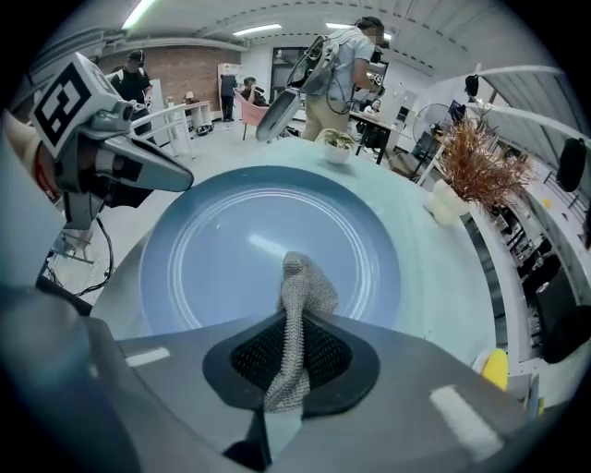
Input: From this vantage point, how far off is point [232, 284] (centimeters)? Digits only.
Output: 11.8
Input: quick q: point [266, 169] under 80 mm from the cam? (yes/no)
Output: no
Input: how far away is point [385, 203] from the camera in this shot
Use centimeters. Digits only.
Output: 23.6
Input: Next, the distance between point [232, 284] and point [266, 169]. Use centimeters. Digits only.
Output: 15.9
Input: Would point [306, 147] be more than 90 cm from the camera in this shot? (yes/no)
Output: no
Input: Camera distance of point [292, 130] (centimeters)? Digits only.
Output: 237.0
